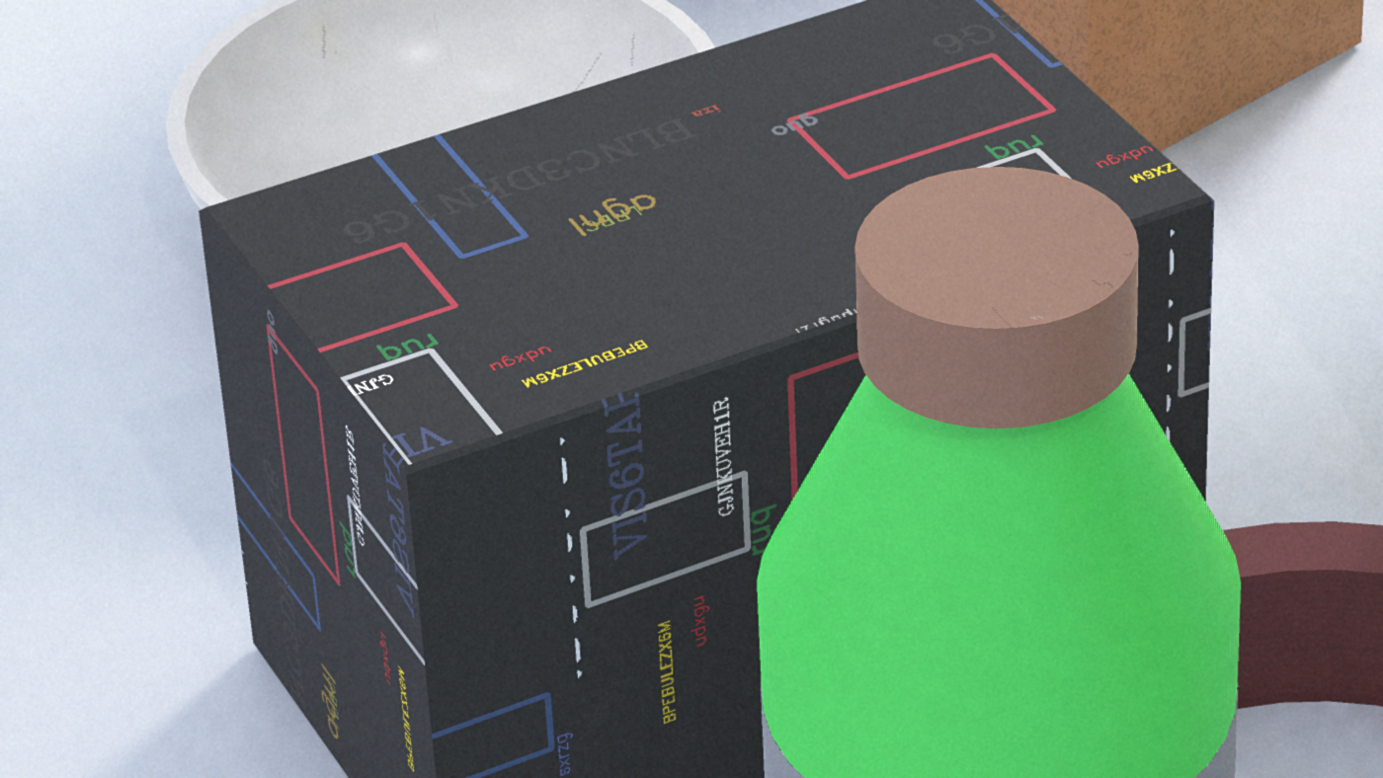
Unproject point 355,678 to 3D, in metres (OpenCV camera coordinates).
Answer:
(-0.046, 0.040, 0.646)

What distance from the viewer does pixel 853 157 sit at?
647mm

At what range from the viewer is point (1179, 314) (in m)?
0.645

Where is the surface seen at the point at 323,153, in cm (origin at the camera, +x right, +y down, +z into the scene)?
(-6.1, -3.9, 78.5)

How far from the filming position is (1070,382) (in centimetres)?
49.7

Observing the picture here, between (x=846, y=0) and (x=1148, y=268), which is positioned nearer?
(x=1148, y=268)

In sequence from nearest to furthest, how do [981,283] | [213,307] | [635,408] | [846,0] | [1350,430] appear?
[981,283], [635,408], [213,307], [1350,430], [846,0]

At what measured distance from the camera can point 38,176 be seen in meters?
0.793

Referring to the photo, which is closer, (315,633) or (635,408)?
(635,408)

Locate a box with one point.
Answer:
(613,379)

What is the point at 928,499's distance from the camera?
50.5 centimetres

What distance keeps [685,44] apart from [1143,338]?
15.2 centimetres

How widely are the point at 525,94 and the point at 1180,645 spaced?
0.301 m

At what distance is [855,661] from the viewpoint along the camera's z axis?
0.513 meters

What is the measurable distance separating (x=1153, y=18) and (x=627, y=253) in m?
0.164

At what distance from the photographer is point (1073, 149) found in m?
0.647

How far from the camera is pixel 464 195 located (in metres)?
0.644
